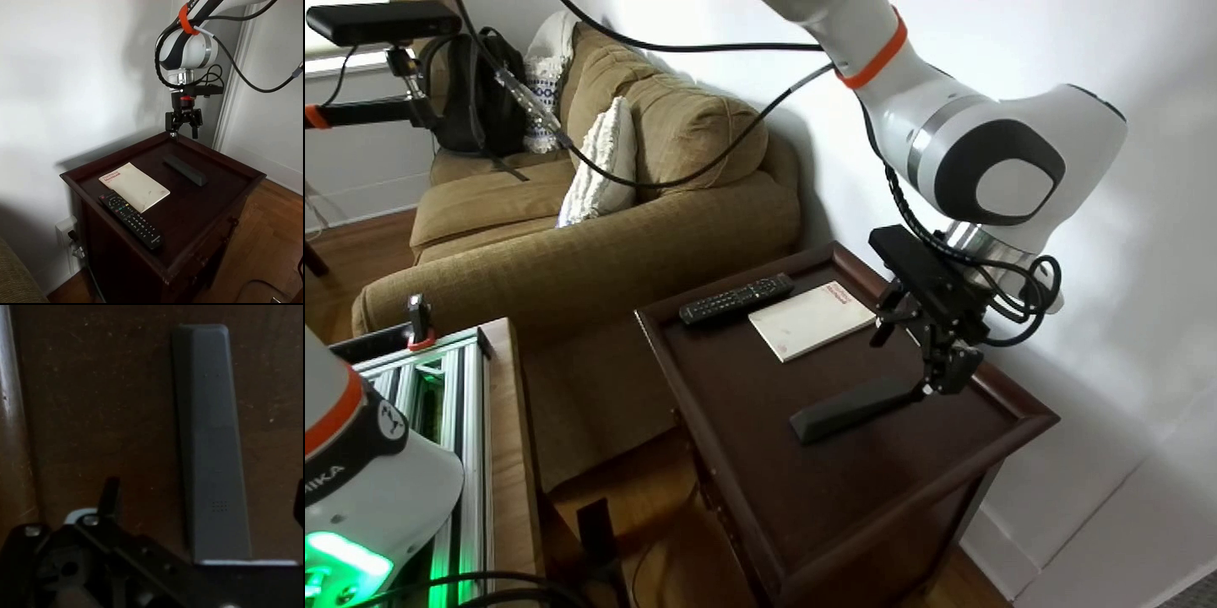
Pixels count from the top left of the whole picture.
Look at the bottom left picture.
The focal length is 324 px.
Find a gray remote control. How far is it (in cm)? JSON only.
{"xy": [213, 422], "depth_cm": 23.5}
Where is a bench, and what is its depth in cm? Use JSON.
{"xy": [105, 400], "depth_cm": 24.9}
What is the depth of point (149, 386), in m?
0.253
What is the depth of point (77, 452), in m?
0.245
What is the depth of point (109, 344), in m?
0.252
